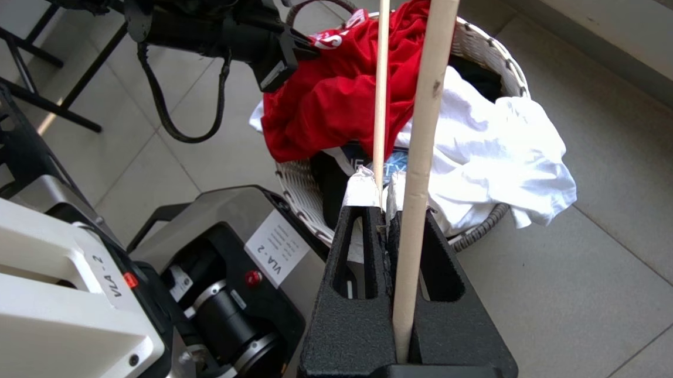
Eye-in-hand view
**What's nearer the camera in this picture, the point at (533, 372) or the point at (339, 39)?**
The point at (339, 39).

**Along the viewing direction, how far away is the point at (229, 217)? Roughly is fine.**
706 millimeters.

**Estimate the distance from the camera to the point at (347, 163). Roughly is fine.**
525 millimeters.

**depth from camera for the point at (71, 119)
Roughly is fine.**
1218 millimeters.

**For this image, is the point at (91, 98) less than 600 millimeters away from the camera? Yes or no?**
No.

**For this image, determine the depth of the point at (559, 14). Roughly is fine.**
688 millimeters.

